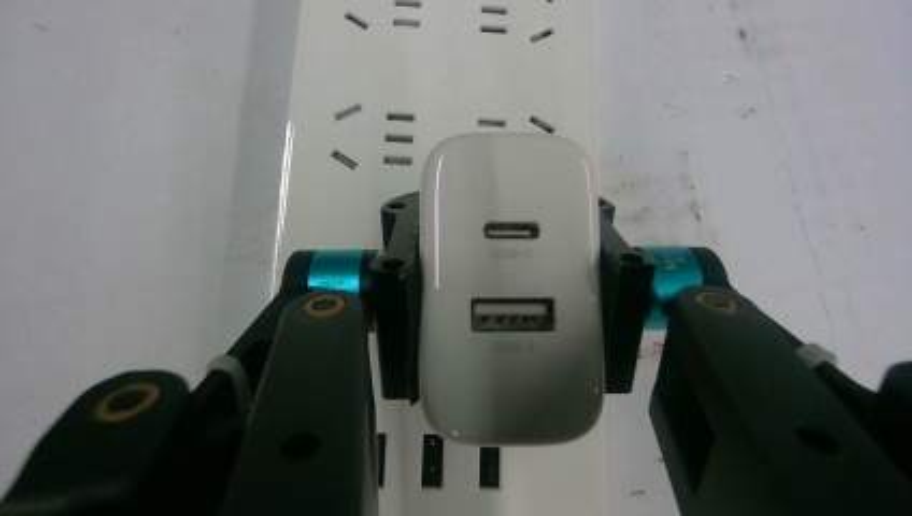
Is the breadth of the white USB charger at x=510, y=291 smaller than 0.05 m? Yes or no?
yes
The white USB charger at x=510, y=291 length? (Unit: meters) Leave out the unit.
0.059
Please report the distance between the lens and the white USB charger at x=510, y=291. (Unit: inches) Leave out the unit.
3.4
